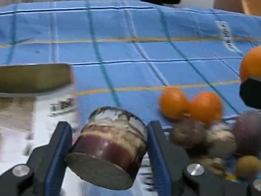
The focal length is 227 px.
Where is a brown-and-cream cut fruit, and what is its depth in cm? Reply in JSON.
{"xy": [109, 146], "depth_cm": 9.3}
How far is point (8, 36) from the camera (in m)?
0.417
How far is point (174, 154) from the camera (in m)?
0.089
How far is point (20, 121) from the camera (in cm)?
24.3
